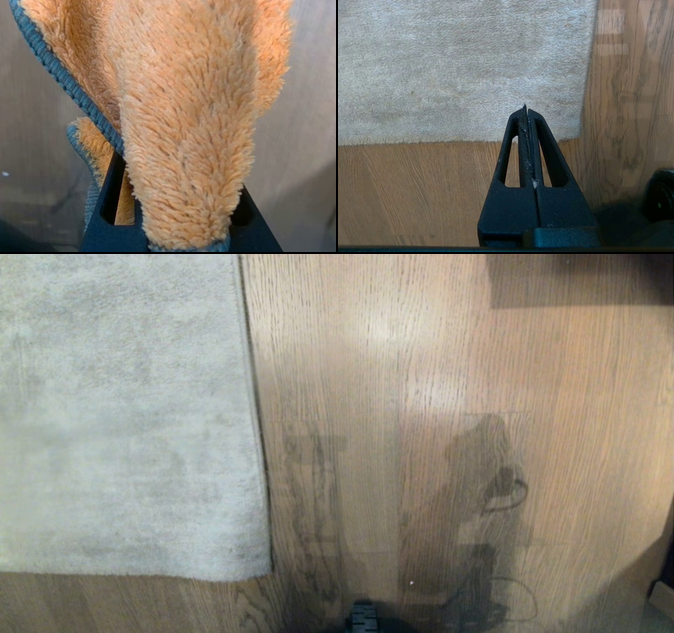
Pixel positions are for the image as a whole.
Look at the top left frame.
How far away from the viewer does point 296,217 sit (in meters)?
0.582

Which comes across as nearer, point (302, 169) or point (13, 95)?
point (13, 95)

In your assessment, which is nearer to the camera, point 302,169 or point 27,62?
point 27,62

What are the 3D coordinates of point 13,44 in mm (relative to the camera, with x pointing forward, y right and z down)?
(405, -215, -113)

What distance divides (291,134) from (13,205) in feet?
1.608

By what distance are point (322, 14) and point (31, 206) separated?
1.784 feet

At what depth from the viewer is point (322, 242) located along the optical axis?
0.621 metres

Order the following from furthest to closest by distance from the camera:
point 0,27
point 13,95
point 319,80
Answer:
1. point 319,80
2. point 13,95
3. point 0,27

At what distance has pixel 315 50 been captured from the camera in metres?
0.454

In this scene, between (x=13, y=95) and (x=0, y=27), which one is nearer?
(x=0, y=27)

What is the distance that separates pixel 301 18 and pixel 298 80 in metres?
0.088

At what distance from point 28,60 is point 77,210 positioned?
0.268 m

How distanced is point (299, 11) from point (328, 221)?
0.401 metres

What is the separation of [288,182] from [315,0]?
290 mm

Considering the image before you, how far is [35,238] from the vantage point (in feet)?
1.784

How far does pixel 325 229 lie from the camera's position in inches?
23.89

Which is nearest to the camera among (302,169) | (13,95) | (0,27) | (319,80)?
(0,27)

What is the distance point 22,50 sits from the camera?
40.9cm

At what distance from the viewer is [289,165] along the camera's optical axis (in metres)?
0.530

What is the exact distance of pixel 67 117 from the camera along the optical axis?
1.489ft

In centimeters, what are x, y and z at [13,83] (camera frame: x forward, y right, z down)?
(42.6, -22.7, -6.2)

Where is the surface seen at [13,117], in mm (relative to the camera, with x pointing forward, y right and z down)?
(447, -239, -14)

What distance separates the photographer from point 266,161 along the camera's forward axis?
0.520 metres
